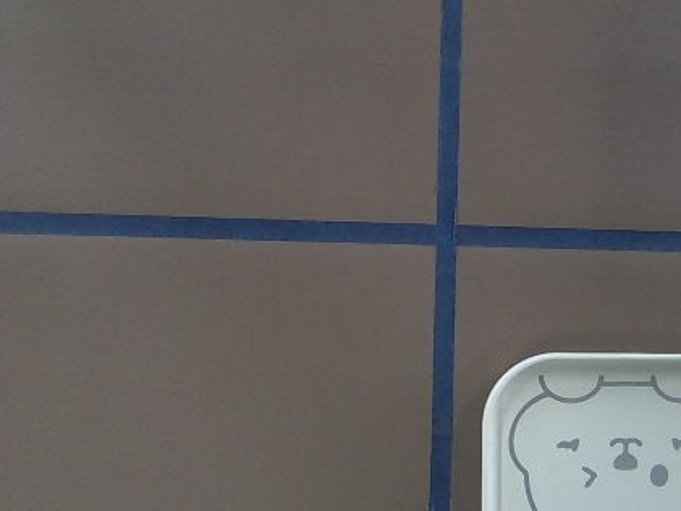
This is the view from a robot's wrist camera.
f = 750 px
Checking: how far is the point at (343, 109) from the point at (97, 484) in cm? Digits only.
20.5
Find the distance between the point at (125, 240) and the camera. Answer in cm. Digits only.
35.4
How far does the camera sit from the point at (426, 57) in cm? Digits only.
35.8
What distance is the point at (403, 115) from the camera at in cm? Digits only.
35.6
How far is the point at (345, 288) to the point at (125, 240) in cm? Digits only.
10.2
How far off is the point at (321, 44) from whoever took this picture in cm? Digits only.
35.8
